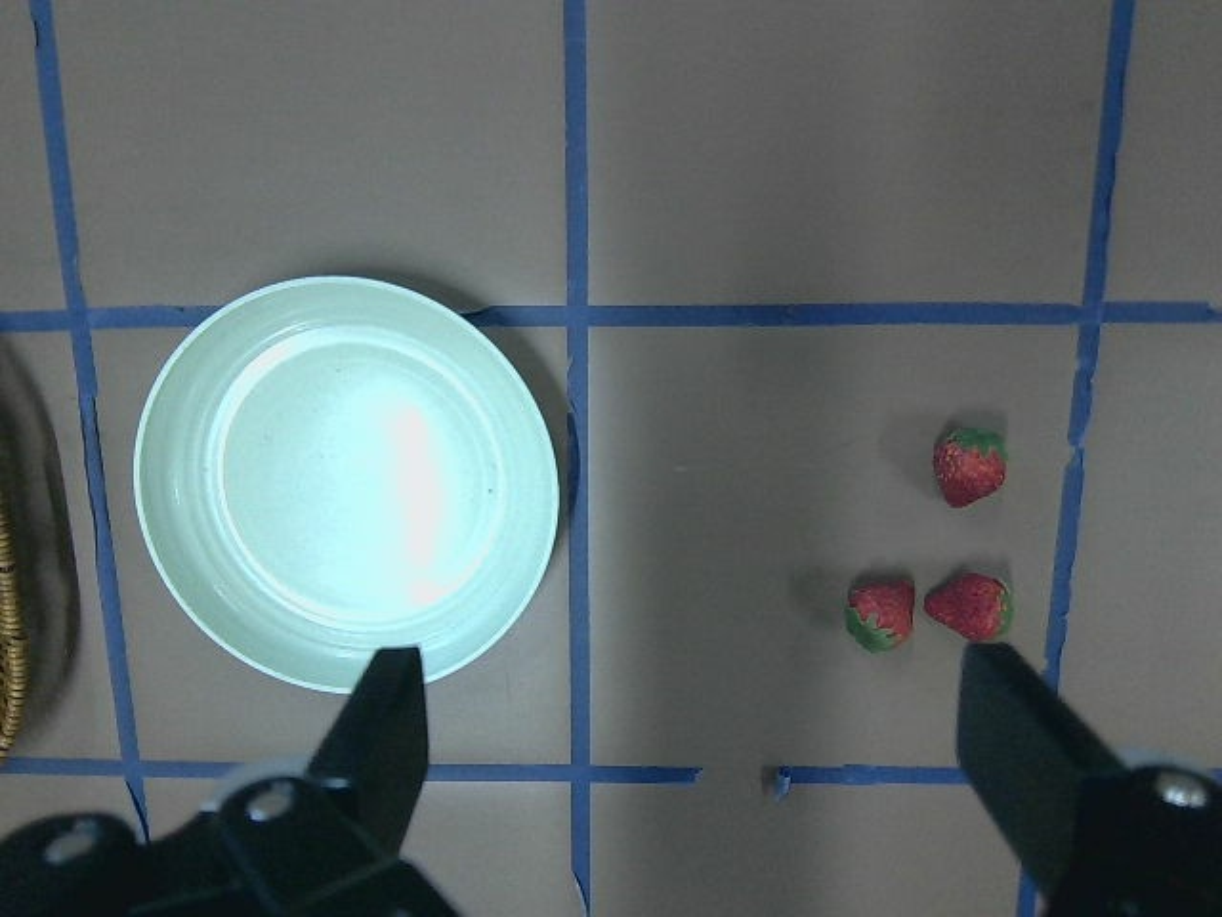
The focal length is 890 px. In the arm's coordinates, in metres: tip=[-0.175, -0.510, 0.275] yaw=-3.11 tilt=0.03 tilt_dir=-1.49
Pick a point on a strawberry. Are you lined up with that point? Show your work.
Strawberry: pixel (969, 457)
Spot straight below the gripper: (664, 437)
Gap right in the picture ≈ 0.136 m
Gap up in the picture ≈ -0.007 m
Picture right, in the arm's axes = (cos(yaw), sin(yaw)) = (cos(-3.11), sin(-3.11)) = (-1.000, -0.032)
Picture up, in the arm's axes = (-sin(yaw), cos(yaw)) = (0.032, -1.000)
Move = gap right × picture right + gap up × picture up = 0.136 × (-1.000, -0.032) + (-0.007) × (0.032, -1.000) = (-0.136, 0.003) m
New position = tip + move = (-0.175, -0.510) + (-0.136, 0.003) = (-0.311, -0.507) m
Length of the move = √((-0.136)² + 0.003²) = 0.136 m
Lined up (within 0.02 m)? 0.136 ≥ 0.02, so no
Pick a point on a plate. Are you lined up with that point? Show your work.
Plate: pixel (350, 491)
Spot straight below the gripper: (664, 437)
Gap right in the picture ≈ -0.151 m
Gap up in the picture ≈ -0.023 m
Picture right, in the arm's axes = (cos(yaw), sin(yaw)) = (cos(-3.11), sin(-3.11)) = (-1.000, -0.032)
Picture up, in the arm's axes = (-sin(yaw), cos(yaw)) = (0.032, -1.000)
Move = gap right × picture right + gap up × picture up = -0.151 × (-1.000, -0.032) + (-0.023) × (0.032, -1.000) = (0.150, 0.028) m
New position = tip + move = (-0.175, -0.510) + (0.150, 0.028) = (-0.025, -0.482) m
Length of the move = √(0.150² + 0.028²) = 0.153 m
Lined up (within 0.02 m)? 0.153 ≥ 0.02, so no
